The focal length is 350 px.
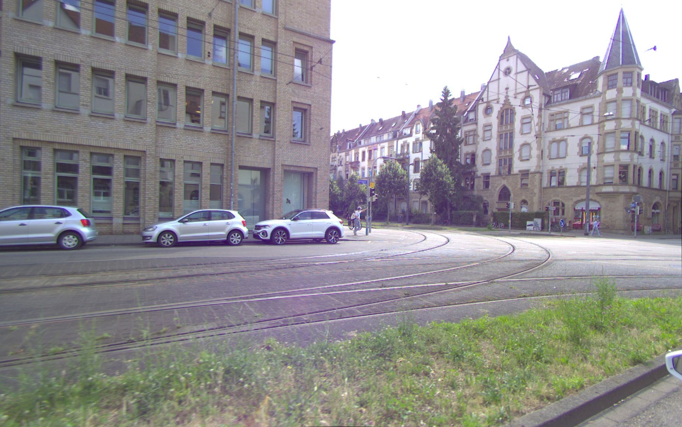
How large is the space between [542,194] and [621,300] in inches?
1848

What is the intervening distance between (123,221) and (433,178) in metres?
33.3

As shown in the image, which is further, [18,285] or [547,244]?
[547,244]

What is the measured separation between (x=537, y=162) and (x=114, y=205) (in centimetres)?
4766

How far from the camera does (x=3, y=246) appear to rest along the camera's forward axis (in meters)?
11.4

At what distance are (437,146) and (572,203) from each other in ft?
62.8

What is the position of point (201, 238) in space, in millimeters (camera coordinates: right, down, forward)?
(-5519, 835, 13580)

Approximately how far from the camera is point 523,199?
50565mm

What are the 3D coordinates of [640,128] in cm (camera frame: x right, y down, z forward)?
(3545, -999, 4179)

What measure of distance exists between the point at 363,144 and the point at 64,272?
7261cm

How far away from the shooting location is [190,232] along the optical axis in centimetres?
1329

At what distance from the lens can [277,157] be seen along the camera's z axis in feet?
64.1

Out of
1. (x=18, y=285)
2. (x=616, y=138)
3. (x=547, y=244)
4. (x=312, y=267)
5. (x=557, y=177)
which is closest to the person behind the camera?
(x=18, y=285)

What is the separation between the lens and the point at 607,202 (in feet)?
133

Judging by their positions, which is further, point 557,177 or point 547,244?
point 557,177

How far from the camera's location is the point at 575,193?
43.1m

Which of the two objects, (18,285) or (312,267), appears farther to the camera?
(312,267)

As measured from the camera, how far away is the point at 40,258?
920 cm

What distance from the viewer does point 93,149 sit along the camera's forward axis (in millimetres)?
15370

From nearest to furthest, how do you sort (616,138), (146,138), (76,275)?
(76,275) < (146,138) < (616,138)

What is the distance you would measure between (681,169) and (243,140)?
58.9 meters

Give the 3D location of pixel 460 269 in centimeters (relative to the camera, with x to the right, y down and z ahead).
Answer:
(309, 135, 923)

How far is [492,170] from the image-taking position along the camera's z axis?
5117cm
